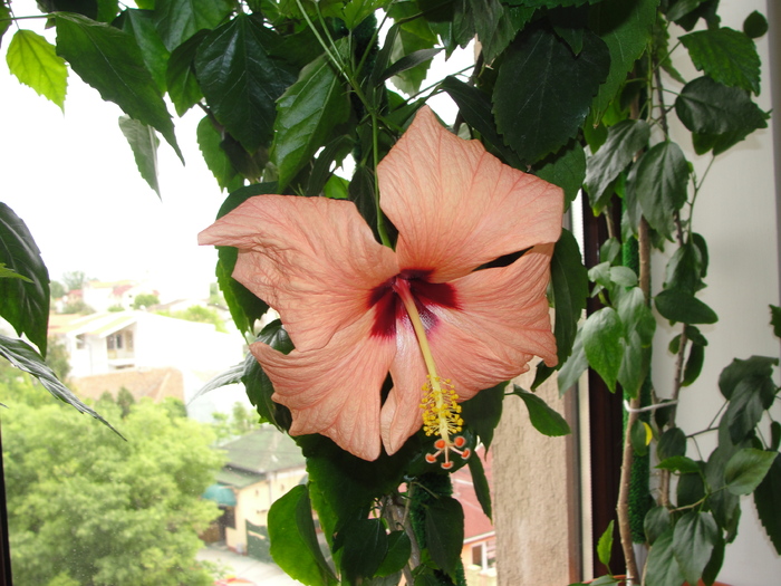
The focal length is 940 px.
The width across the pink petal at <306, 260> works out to 6 centimeters.
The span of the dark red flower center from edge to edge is 4 centimeters.
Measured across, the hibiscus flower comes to 13 centimeters.
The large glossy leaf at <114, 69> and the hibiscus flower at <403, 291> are 19 centimeters apart.
